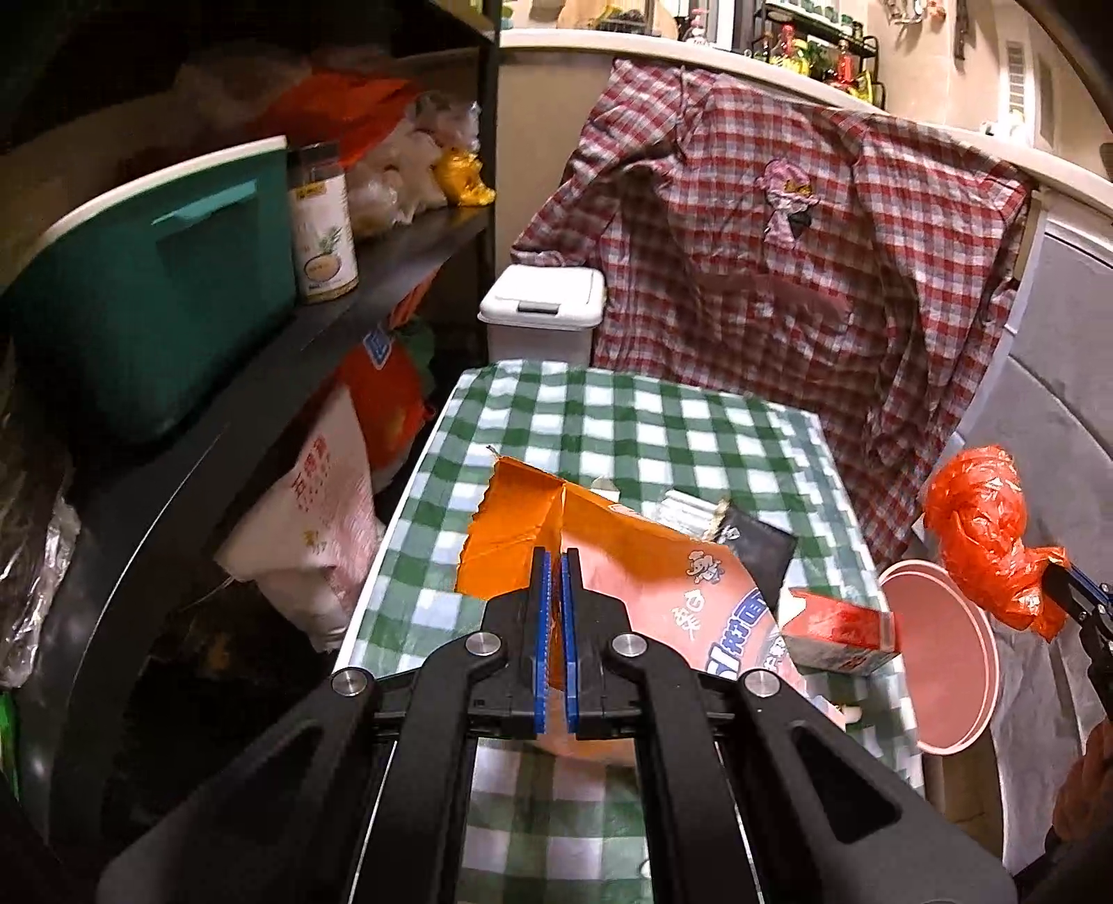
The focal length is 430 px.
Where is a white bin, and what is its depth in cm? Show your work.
Position in the image: (539, 312)
Edges: (480, 310), (601, 317)
Apparent size = sqrt((601 - 480)**2 + (317 - 310)**2) = 121 px
Real size ~ 18.9 cm
Distance from the camera = focal length * real size / apparent size = 430 * 18.9 / 121 = 67.2 cm
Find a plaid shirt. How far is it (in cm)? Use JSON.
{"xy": [825, 261], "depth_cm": 56.2}
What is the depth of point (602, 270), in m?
0.766
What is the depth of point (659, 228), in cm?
70.1
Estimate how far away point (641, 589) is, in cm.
18.0
